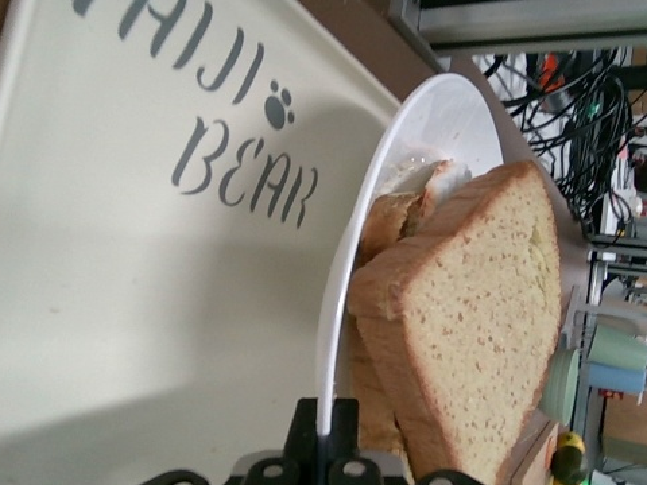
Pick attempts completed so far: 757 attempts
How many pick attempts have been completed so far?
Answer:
So far, 757 pick attempts have been completed.
What's the depth of the spot at (601, 94) in this frame? In cm, please.
Answer:
87 centimetres
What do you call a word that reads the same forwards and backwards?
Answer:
It's called a palindrome, such as "level".
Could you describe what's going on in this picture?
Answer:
Slices of bread sit in a white dish on a cream surface printed with lettering and a paw print, with black gripper parts showing at the bottom edge. Behind them are a tangle of dark cables and some pale green and blue items. The view is turned on its side.
Estimate the real-world distance between the spot at (438, 120) and the spot at (12, 435). In cm, please.
Answer:
18 centimetres
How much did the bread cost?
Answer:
Can't tell from the photo.
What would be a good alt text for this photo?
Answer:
Sliced bread in a white dish on a cream tray, seen sideways in a cluttered room.
Is the distance from the camera to the spot at (189, 214) smaller than the distance from the camera to the cream tray at (86, 309)?
Answer:
no
What is the direct line distance between the cream tray at (86, 309) and the spot at (148, 280)? In cm, please.
Answer:
2 centimetres
